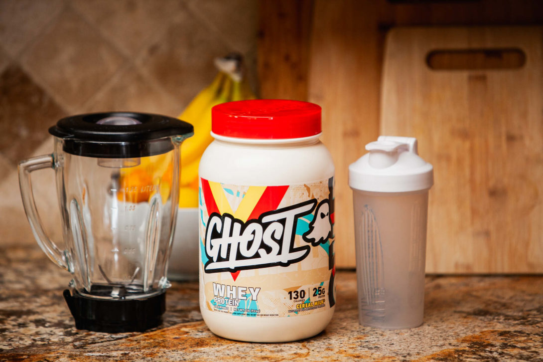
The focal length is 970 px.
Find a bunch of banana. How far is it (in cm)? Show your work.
Position in the image: (203, 121)
Endpoints: (180, 207), (235, 54)
Apparent size = √((235 − 180)² + (207 − 54)²) = 163 px
Actual size ≈ 22.6 cm
Depth = focal length × actual size ÷ apparent size = 970 × 22.6 ÷ 163 = 134.5 cm
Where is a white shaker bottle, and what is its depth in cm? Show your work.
Position in the image: (391, 232)
Endpoints: (391, 137), (391, 328)
Apparent size = 328 − 137 = 191 px
Actual size ≈ 21.7 cm
Depth = focal length × actual size ÷ apparent size = 970 × 21.7 ÷ 191 = 110.2 cm
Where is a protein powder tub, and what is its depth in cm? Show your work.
Position in the image: (266, 223)
Endpoints: (266, 99), (267, 341)
Apparent size = √((267 − 266)² + (341 − 99)²) = 242 px
Actual size ≈ 26.1 cm
Depth = focal length × actual size ÷ apparent size = 970 × 26.1 ÷ 242 = 104.6 cm
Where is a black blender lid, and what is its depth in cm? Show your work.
Position in the image: (119, 133)
Endpoints: (51, 133), (193, 131)
Apparent size = √((193 − 51)² + (133 − 131)²) = 142 px
Actual size ≈ 15.9 cm
Depth = focal length × actual size ÷ apparent size = 970 × 15.9 ÷ 142 = 108.6 cm
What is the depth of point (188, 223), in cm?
127.4
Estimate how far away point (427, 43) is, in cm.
133.1
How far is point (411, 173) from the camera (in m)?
1.075
